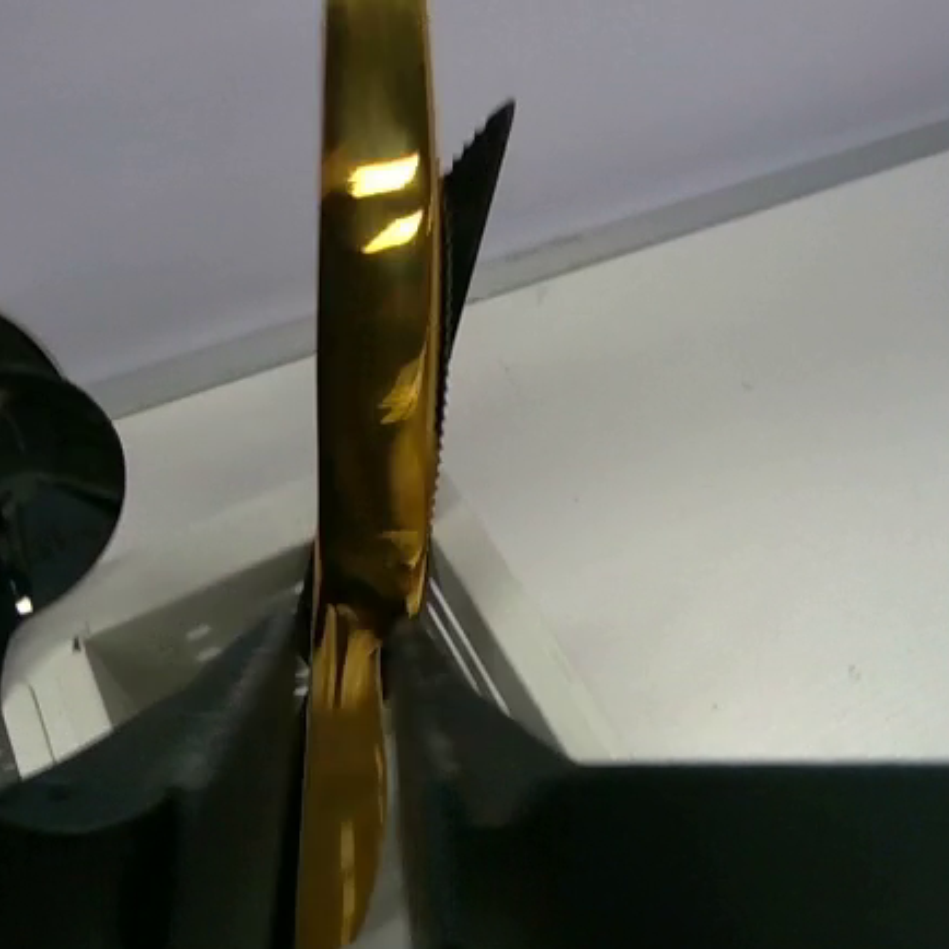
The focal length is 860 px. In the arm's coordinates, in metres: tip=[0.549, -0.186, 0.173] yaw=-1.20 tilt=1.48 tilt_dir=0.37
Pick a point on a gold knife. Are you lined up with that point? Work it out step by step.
Gold knife: pixel (379, 180)
Spot straight below the gripper: (343, 635)
Gap right in the image ~ 0.005 m
Gap up in the image ~ 0.028 m
Image right, in the arm's axes = (cos(yaw), sin(yaw)) = (cos(-1.20), sin(-1.20)) = (0.362, -0.932)
Image up, in the arm's axes = (-sin(yaw), cos(yaw)) = (0.932, 0.362)
Move = gap right * image right + gap up * image up = 0.005 * (0.362, -0.932) + 0.028 * (0.932, 0.362) = (0.028, 0.005) m
Target = tip + move = (0.549, -0.186) + (0.028, 0.005) = (0.577, -0.181) m
Distance to move = sqrt(0.028**2 + 0.005**2) = 0.028 m
Lined up (within 0.02 m)? 0.028 >= 0.02, so no
